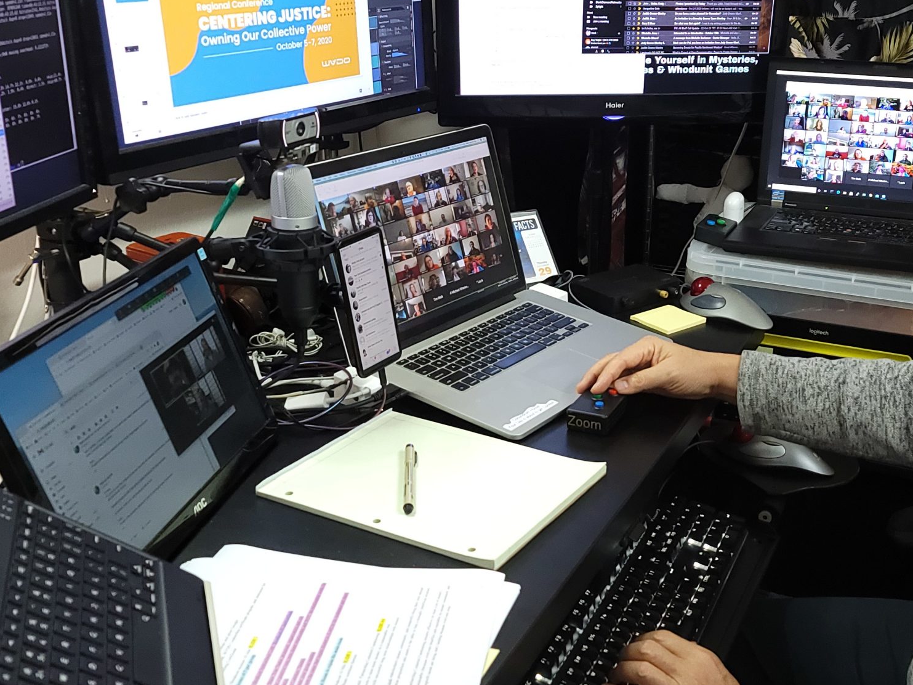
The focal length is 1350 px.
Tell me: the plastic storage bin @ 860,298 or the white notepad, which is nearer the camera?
the white notepad
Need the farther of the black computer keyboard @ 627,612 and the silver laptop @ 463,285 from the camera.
the silver laptop
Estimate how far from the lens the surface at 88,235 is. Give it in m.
roughly 1.32 m
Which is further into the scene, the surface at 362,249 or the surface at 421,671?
the surface at 362,249
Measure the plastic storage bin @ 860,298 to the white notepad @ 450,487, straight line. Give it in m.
roughly 0.85 m
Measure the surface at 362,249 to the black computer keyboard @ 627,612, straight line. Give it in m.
roughly 0.44 m
